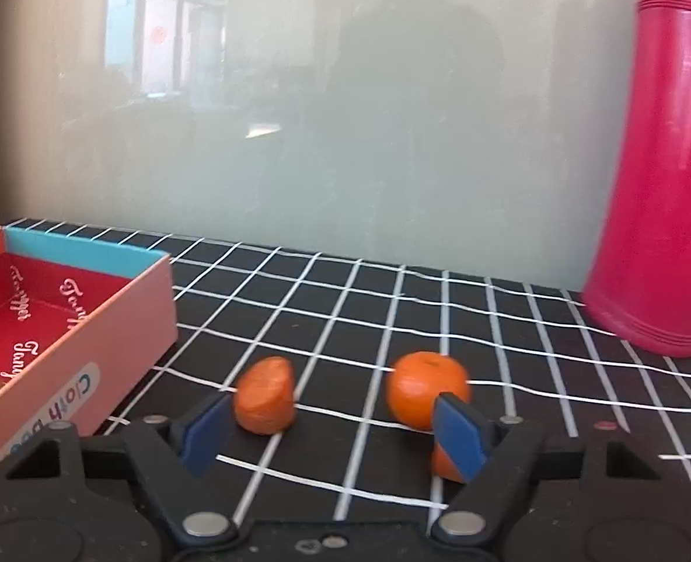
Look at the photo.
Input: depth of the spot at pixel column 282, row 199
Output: That's 43.3 cm.
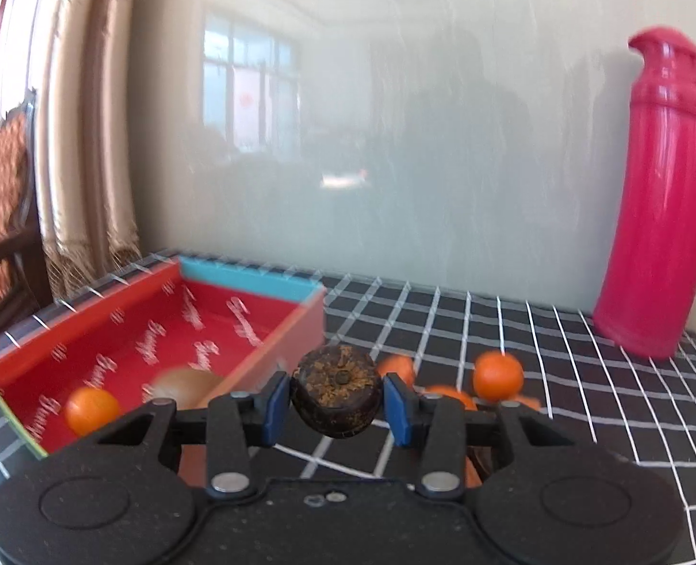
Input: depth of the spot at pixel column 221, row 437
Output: That's 6.9 cm.
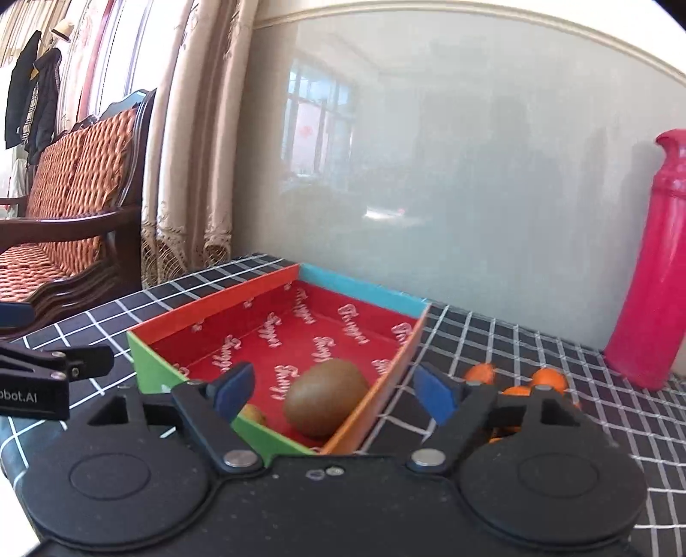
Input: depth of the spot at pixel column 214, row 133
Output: That's 56.5 cm.
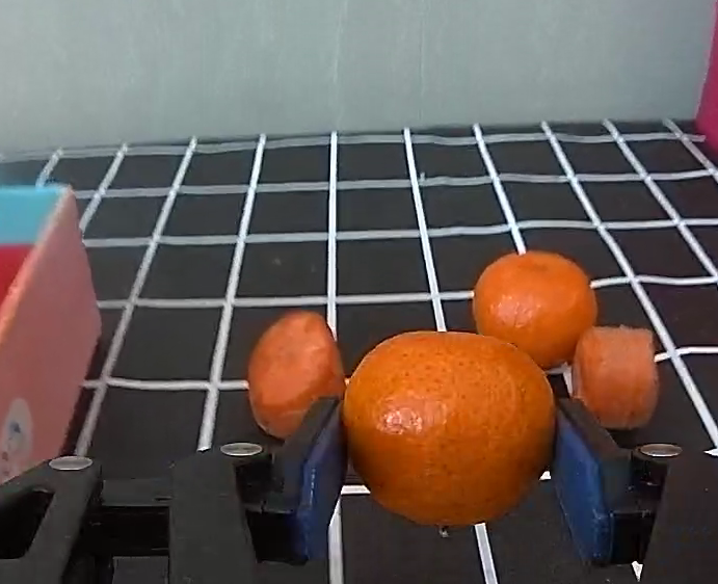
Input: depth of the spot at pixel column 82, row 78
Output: That's 43.8 cm.
